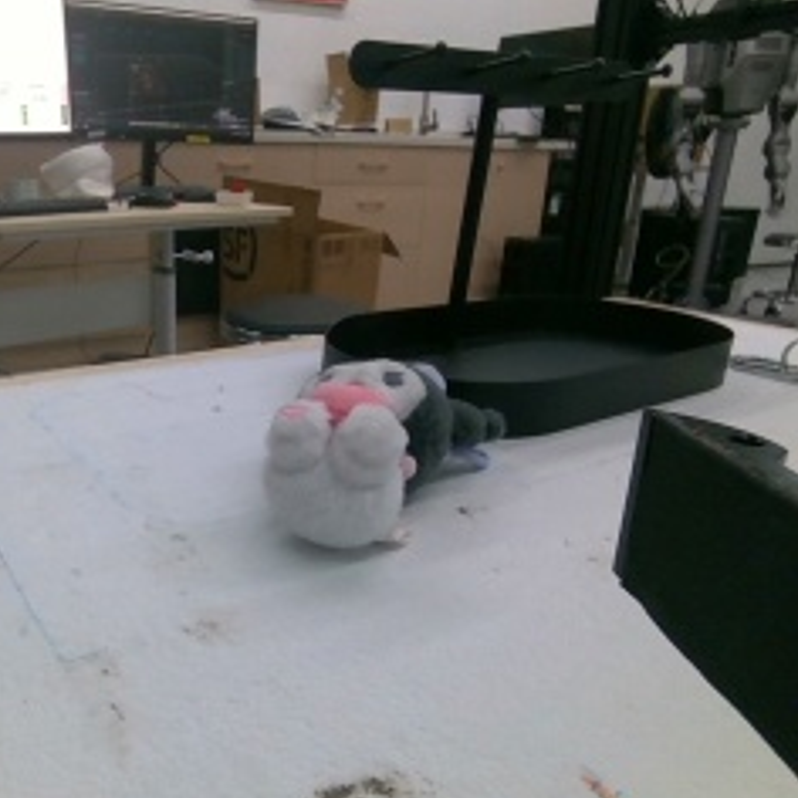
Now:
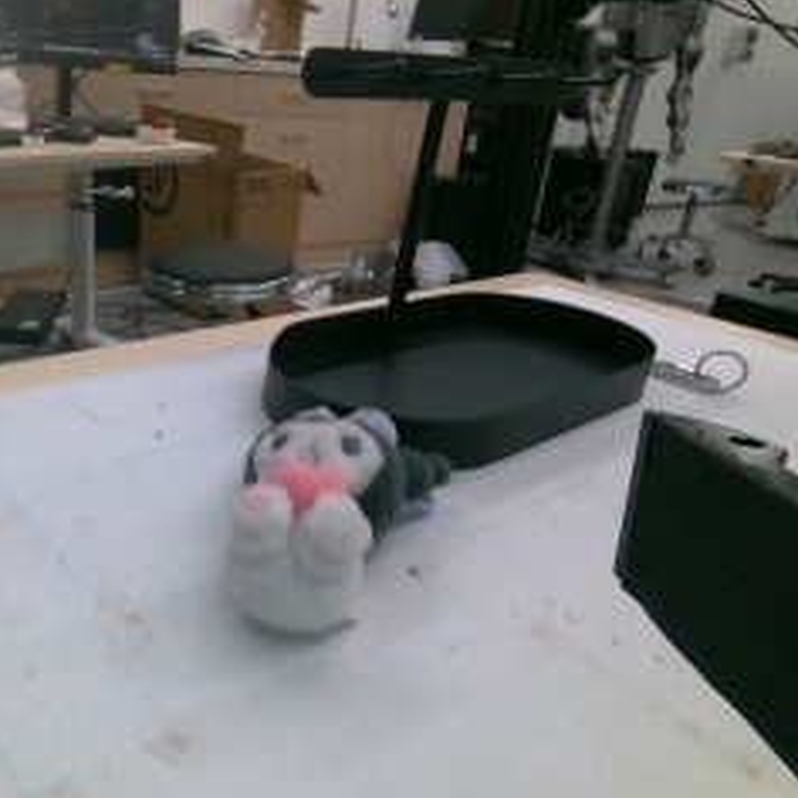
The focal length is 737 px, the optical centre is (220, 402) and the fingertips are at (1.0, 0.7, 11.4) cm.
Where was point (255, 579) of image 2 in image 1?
[293, 487]
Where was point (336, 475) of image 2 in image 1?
[376, 395]
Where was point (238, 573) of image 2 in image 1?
[277, 483]
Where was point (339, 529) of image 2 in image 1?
[374, 430]
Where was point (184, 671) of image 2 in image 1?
[224, 576]
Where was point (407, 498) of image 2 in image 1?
[455, 442]
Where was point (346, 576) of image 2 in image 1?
[384, 483]
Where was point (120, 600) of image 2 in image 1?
[167, 524]
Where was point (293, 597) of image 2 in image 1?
[331, 503]
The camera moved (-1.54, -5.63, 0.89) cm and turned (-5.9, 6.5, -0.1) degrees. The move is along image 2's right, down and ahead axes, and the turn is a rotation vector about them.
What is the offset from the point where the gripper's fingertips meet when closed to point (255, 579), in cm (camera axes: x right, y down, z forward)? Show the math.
Match in image 1: (293, 487)
Lens distortion: small
Without the rotation = (293, 487) rotated by (5.9, -6.5, 0.1) degrees = (209, 410)
Parallax in y = 410 - 579 = -169 px
Pixels from centre = 410 - 402 = 8 px
Depth = (focal length × move down - pixels from centre × move ahead) / parallax = (737 × (-5.63) - 8 × 0.89) / (-169) = (-4149.31 - 7.12) / (-169) = -4156.43 / (-169) = 24.6 cm
Right of the camera = (x - centre x) × depth / focal length = (255 - 220) × 24.6 / 737 = 1.2 cm
Down from the camera = (y - centre y) × depth / focal length = (579 - 402) × 24.6 / 737 = 5.9 cm
Offset = (right, down, depth) - fingertips = (1.2, 5.9, 24.6) - (1.0, 0.7, 11.4) = (0.2, 5.2, 13.2) cm
Between the fingers? no
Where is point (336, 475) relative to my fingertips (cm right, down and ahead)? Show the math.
Match in image 1: (376, 395)
Lens distortion: small
Without the rotation = (376, 395) rotated by (5.9, -6.5, 0.1) degrees = (291, 320)
Parallax in y = 320 - 475 = -155 px
Pixels from centre = 320 - 402 = -82 px
Depth = (focal length × move down - pixels from centre × move ahead) / parallax = (737 × (-5.63) - (-82) × 0.89) / (-155) = (-4149.31 - (-72.98)) / (-155) = -4076.33 / (-155) = 26.3 cm
Right of the camera = (x - centre x) × depth / focal length = (336 - 220) × 26.3 / 737 = 4.1 cm
Down from the camera = (y - centre y) × depth / focal length = (475 - 402) × 26.3 / 737 = 2.6 cm
Offset = (right, down, depth) - fingertips = (4.1, 2.6, 26.3) - (1.0, 0.7, 11.4) = (3.1, 1.9, 14.9) cm
Between the fingers? no
